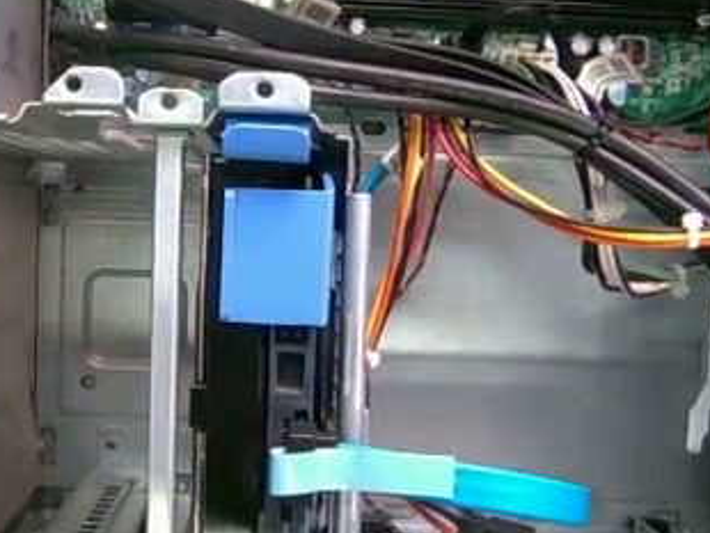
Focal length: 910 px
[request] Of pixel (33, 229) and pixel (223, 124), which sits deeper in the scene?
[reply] Pixel (33, 229).
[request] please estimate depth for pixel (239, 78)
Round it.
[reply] 17 cm.
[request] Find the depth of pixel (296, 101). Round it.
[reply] 17 cm.
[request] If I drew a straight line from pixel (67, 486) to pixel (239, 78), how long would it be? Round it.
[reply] 21 cm.
